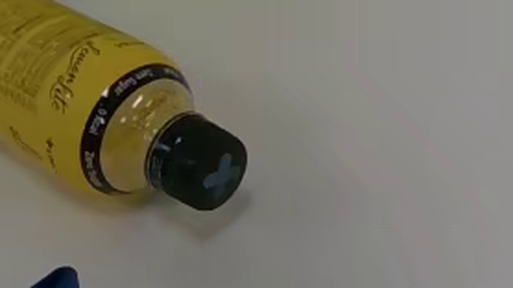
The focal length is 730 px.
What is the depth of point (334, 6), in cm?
44.0
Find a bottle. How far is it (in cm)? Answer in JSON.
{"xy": [82, 100], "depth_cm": 26.5}
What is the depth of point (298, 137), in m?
0.334
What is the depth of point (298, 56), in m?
0.392
